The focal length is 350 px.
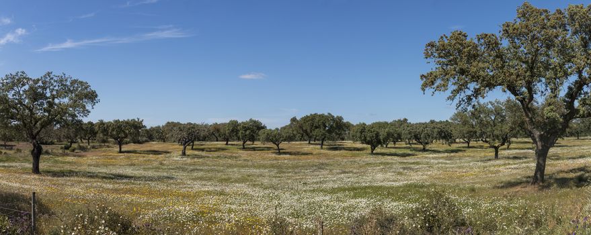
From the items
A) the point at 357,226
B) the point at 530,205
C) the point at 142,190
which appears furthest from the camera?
the point at 142,190

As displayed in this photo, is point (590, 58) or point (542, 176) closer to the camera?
point (590, 58)

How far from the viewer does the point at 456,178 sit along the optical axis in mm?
37906

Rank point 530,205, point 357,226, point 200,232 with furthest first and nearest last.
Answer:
point 530,205 > point 200,232 > point 357,226

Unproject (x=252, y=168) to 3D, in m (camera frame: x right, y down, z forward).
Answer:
(-7.91, 9.33, 63.88)

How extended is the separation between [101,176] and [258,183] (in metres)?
18.9

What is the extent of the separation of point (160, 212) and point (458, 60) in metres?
23.1

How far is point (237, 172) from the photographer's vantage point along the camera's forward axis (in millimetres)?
54125

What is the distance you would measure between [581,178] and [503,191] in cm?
619

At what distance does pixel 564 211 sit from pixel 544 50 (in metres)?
14.0

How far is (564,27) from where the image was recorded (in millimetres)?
23922

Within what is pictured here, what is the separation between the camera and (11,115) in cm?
3959

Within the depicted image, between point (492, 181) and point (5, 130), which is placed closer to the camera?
point (492, 181)

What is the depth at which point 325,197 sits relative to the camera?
27.5 metres

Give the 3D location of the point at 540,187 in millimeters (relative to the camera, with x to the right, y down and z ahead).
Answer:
(17681, 5062, 25047)

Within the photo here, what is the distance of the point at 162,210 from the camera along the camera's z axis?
19.5m

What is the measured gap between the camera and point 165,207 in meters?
21.4

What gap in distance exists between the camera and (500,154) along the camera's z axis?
7675 cm

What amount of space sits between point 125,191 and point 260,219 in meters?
17.9

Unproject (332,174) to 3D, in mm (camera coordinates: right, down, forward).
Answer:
(5455, 8380, 51281)

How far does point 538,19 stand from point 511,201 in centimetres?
1278

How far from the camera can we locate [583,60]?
22094mm

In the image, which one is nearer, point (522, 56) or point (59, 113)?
point (522, 56)
